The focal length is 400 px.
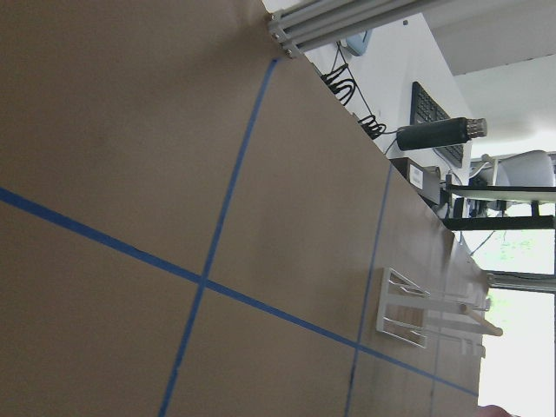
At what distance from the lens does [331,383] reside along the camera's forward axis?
2.300ft

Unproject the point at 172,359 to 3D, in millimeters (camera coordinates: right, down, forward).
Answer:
(-122, 171, 467)

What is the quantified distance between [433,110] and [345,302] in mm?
888

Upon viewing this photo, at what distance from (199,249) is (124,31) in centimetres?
25.8

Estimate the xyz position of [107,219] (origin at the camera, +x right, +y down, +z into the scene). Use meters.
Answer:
(-0.175, 0.009, 0.414)

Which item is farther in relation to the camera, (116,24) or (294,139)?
(294,139)

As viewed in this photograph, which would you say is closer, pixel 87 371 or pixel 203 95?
pixel 87 371

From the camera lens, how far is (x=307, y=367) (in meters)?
0.65

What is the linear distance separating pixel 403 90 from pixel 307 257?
766 millimetres

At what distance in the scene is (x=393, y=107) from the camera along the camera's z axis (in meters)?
1.15

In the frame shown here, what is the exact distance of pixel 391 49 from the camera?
115.1cm

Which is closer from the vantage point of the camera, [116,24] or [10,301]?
[10,301]

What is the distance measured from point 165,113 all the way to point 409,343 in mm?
763

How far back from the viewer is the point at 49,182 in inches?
14.73

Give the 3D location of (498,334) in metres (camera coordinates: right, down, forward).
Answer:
(0.472, 0.267, 0.866)

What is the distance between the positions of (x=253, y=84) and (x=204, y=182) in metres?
0.17

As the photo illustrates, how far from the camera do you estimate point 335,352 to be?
714mm

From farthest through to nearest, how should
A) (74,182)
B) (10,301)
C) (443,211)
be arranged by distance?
1. (443,211)
2. (74,182)
3. (10,301)

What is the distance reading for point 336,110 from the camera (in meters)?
0.74

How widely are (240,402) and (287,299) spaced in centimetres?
16.0

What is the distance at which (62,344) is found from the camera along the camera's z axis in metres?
0.38

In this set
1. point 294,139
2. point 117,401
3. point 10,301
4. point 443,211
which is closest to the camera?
point 10,301

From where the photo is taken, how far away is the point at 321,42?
0.59m
